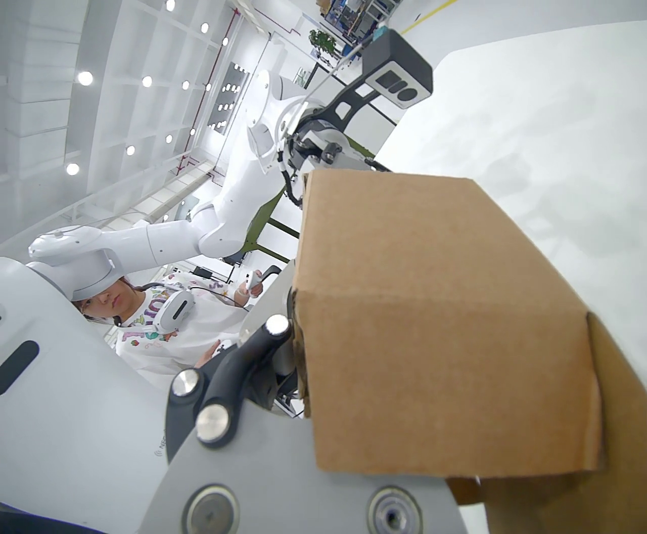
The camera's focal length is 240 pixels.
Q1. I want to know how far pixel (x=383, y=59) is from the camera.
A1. 0.19 meters

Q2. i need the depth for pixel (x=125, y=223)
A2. 4.86 meters

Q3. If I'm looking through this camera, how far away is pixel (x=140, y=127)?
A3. 4.52 meters

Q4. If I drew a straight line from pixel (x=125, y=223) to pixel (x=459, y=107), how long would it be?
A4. 6.24 meters

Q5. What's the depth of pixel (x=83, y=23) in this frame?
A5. 2.88 meters

